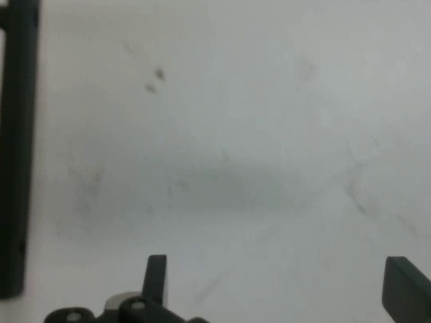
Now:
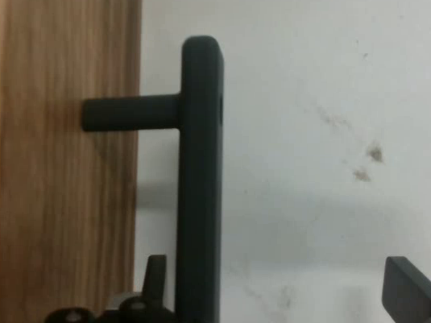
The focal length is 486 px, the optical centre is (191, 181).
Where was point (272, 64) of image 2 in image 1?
[94, 10]
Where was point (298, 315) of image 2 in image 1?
[103, 183]
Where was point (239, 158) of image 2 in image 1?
[67, 75]
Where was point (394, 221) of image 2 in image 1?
[169, 119]
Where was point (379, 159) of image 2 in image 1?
[163, 79]
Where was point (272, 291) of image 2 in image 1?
[86, 168]
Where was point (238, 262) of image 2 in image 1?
[62, 148]
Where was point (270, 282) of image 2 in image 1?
[84, 161]
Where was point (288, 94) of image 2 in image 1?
[104, 31]
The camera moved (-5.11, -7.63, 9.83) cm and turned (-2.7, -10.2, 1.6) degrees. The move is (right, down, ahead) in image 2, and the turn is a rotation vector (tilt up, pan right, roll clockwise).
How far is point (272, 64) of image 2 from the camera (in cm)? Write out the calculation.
Same point in image 1: (94, 10)
Lens distortion: small
Corrected for the turn = (94, 10) rotated by (2.7, 10.2, -1.6) degrees = (176, -11)
Parallax in x = 176 - 272 = -96 px
Pixels from centre = 176 - 191 = -15 px
Depth = (focal length * move right - pixels from centre * move ahead) / parallax = (486 * (-5.11) - (-15) * 9.83) / (-96) = (-2483.46 - (-147.45)) / (-96) = -2336.01 / (-96) = 24.3 cm
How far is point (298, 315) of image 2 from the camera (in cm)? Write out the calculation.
Same point in image 1: (103, 183)
Lens distortion: small
Corrected for the turn = (103, 183) rotated by (2.7, 10.2, -1.6) degrees = (190, 161)
Parallax in y = 161 - 315 = -154 px
Pixels from centre = 161 - 181 = -20 px
Depth = (focal length * move down - pixels from centre * move ahead) / parallax = (486 * (-7.63) - (-20) * 9.83) / (-154) = (-3708.18 - (-196.6)) / (-154) = -3511.58 / (-154) = 22.8 cm
